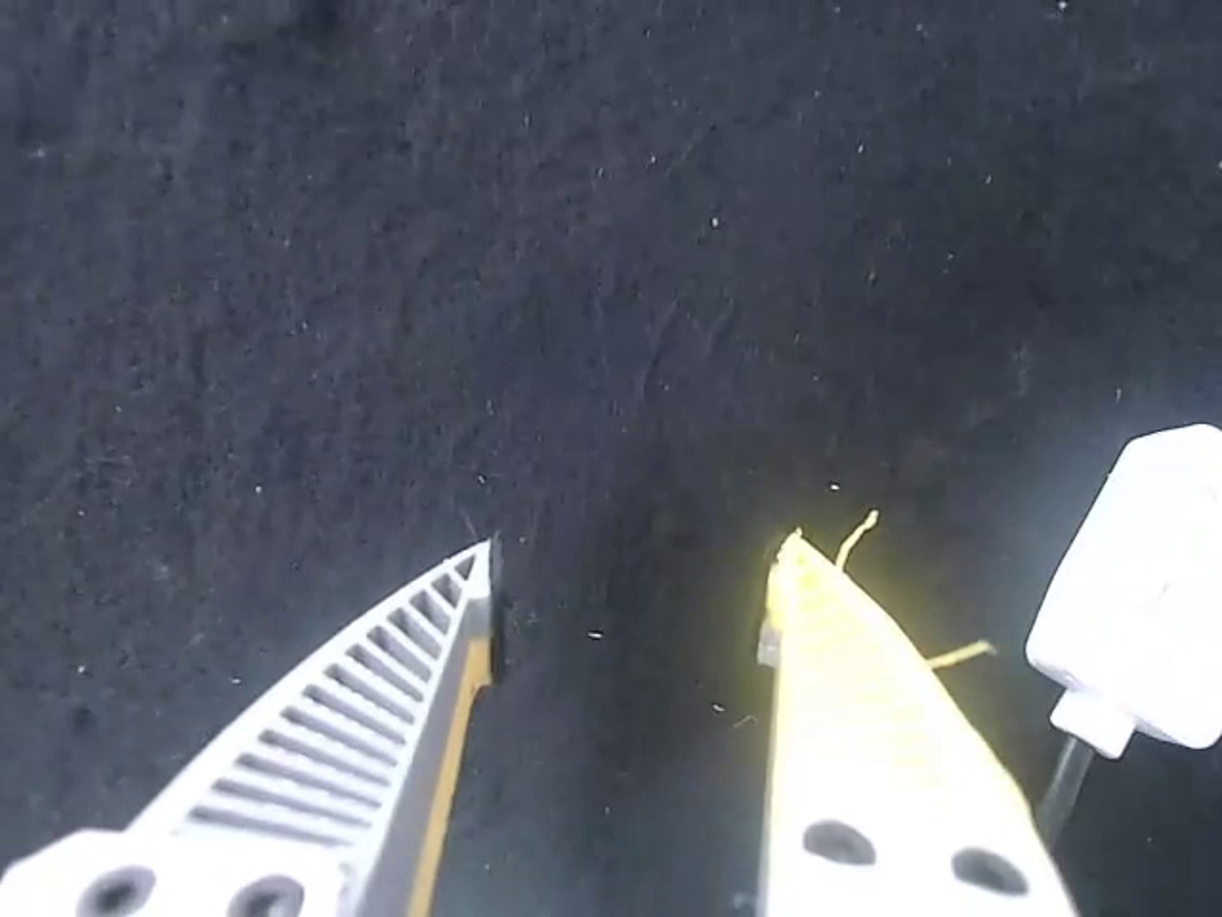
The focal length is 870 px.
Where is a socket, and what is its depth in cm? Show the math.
Position in the image: (1146, 575)
Edges: (1123, 449), (1123, 751)
Span in the image = 751 - 449 = 302 px
Actual span ≈ 5.2 cm
Depth = focal length * actual span / span in the image = 870 * 5.2 / 302 = 15.0 cm
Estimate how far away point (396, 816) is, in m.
0.079
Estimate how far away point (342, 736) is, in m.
0.088
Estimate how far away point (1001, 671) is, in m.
0.158
